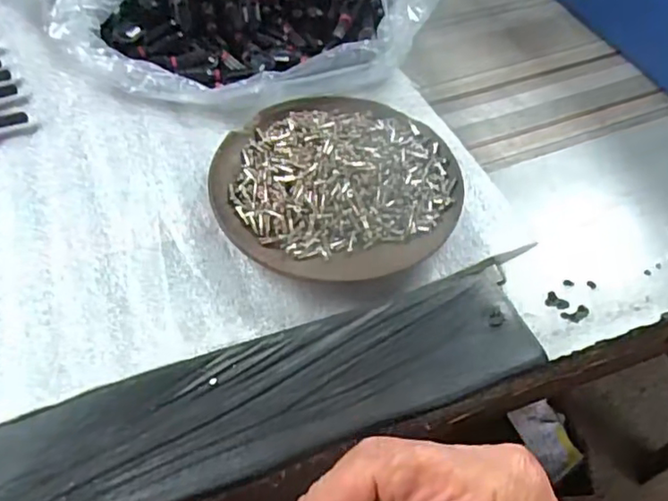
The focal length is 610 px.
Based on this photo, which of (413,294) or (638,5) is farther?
(638,5)

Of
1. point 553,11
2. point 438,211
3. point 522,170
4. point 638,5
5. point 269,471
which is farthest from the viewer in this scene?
point 553,11

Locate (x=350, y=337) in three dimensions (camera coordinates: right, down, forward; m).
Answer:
(0.007, 0.035, 0.245)

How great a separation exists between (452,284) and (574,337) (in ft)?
0.19

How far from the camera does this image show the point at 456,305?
0.25 metres

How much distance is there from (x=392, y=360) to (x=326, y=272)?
5.1cm

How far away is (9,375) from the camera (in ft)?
0.76

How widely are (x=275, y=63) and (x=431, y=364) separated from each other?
0.648ft

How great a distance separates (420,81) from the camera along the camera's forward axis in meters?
0.36

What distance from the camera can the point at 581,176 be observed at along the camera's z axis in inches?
12.72

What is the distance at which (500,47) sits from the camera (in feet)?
1.25

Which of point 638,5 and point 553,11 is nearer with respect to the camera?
point 638,5

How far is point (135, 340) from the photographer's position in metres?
0.25

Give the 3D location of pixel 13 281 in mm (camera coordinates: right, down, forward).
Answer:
(-138, 13, 263)

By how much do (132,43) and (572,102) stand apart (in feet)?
0.82

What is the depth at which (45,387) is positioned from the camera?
22.7cm

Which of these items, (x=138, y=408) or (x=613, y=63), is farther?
(x=613, y=63)

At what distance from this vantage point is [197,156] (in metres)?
0.31

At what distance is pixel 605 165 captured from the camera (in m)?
0.33

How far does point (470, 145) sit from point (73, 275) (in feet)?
0.69

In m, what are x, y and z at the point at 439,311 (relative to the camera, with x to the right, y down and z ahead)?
(0.043, 0.025, 0.249)

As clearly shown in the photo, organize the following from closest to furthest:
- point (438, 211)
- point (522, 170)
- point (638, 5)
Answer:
point (438, 211) → point (522, 170) → point (638, 5)

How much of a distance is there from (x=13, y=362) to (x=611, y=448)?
32.84 inches
